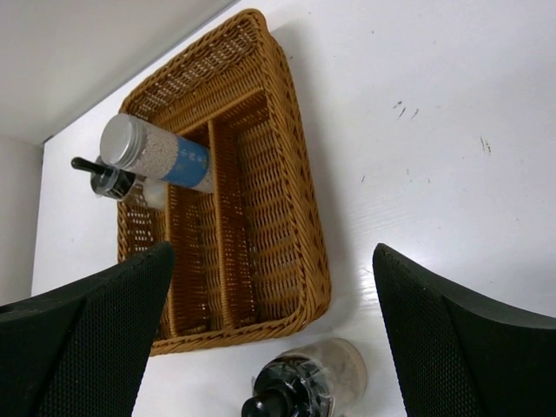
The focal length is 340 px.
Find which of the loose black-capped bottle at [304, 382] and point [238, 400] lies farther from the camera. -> point [238, 400]
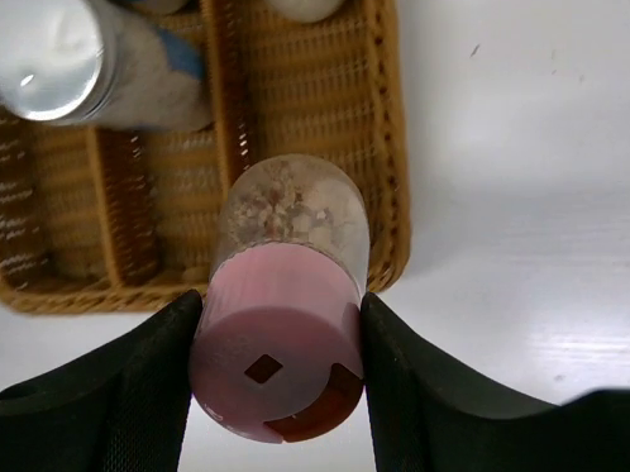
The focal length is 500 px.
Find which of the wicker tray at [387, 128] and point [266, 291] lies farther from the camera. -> wicker tray at [387, 128]
